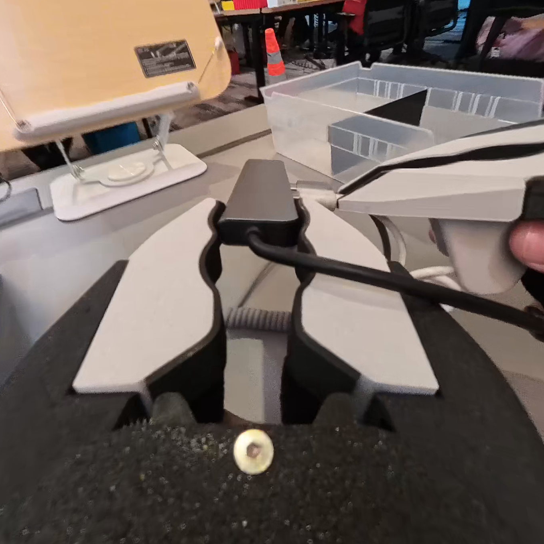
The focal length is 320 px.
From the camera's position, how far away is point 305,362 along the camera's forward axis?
75 millimetres

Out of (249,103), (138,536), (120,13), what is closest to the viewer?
(138,536)

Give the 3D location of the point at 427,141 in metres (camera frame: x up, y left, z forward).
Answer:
(0.120, -0.141, 0.287)

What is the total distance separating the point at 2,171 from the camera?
7.674 feet

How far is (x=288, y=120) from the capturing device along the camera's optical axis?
1.438 feet

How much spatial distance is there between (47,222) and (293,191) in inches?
16.62

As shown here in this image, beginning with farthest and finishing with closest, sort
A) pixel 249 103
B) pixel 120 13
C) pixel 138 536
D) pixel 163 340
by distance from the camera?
pixel 249 103 > pixel 120 13 > pixel 163 340 > pixel 138 536

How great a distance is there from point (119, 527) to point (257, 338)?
219mm

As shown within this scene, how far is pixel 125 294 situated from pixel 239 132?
593mm

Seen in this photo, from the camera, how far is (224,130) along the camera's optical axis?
0.62 m

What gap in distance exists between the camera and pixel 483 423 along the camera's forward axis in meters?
0.06

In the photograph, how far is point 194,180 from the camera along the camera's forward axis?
1.548 ft

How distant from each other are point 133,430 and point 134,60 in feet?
1.47

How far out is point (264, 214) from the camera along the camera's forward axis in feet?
0.36

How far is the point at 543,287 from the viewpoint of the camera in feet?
0.43

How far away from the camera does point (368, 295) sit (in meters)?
0.09

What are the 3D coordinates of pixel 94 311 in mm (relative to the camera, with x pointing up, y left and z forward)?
(-9, 42, 77)

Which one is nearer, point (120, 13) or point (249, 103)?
point (120, 13)

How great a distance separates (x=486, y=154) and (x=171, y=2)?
44.1cm

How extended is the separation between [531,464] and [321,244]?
0.06 meters

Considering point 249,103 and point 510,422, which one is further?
point 249,103

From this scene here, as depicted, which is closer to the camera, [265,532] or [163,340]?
[265,532]

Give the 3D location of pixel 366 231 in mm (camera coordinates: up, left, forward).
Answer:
(45, -99, 345)
